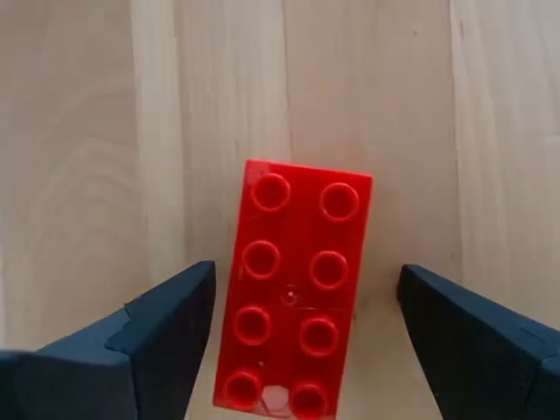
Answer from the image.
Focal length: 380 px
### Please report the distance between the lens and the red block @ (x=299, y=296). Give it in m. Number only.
0.092

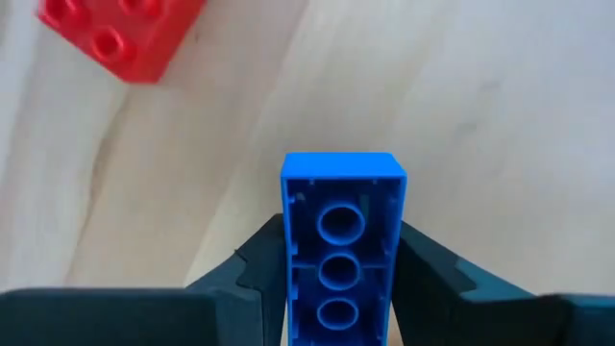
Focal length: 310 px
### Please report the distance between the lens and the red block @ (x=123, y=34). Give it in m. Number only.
0.097

